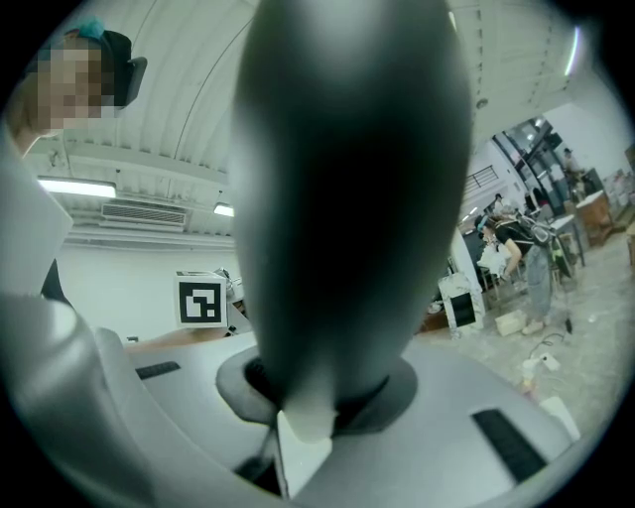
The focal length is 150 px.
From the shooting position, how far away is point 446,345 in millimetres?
1343

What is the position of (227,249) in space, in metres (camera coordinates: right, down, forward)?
(-1.915, -0.034, 2.821)

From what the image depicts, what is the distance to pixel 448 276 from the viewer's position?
1754mm

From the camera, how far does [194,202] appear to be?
1775 mm

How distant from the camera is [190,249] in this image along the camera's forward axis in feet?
7.385

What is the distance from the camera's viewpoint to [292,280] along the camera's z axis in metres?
0.060

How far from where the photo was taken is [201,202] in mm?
1840

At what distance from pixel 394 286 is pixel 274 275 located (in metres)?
0.051

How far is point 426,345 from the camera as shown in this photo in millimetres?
1571

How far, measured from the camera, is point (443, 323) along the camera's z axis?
5.901 ft

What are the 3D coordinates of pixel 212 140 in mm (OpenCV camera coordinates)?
(-1079, -1119, 1106)

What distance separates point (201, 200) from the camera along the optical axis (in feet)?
5.927

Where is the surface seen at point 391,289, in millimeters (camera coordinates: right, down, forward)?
(31, 16, 59)
